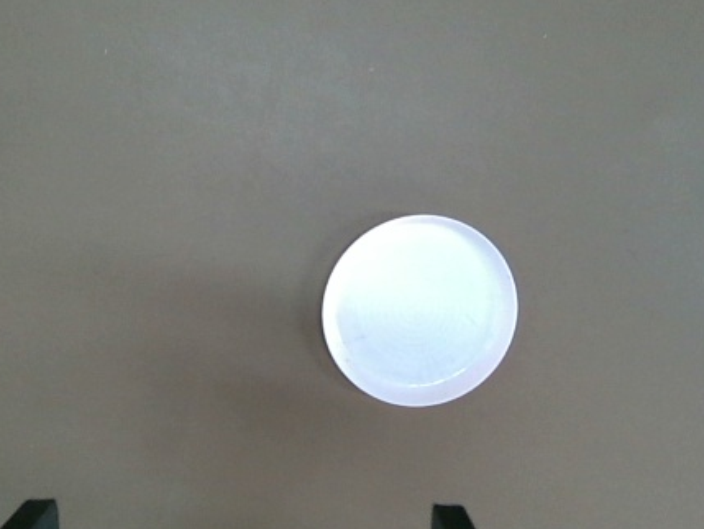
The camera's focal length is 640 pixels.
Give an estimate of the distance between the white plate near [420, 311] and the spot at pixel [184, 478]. 0.292 m
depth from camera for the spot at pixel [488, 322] 0.621 m
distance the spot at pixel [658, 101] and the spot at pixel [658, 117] 0.015 m
